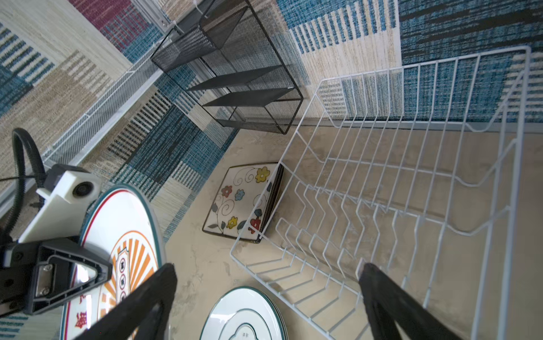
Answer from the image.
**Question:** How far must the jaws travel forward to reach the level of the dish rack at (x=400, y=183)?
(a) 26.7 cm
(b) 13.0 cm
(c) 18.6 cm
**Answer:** a

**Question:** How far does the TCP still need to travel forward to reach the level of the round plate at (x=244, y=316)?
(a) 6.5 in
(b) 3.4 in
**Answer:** a

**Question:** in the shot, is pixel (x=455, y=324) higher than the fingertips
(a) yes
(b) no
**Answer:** b

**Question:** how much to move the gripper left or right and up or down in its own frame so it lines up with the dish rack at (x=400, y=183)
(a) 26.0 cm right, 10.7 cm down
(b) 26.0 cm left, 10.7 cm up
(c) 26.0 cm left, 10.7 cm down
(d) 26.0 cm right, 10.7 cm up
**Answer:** a

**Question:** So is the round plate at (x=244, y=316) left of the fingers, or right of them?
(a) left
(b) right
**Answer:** a

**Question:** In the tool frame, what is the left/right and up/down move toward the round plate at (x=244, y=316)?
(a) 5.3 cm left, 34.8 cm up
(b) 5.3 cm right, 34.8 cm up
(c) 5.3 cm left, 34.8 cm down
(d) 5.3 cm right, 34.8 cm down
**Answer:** c

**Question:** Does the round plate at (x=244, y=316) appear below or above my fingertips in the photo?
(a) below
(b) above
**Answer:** a

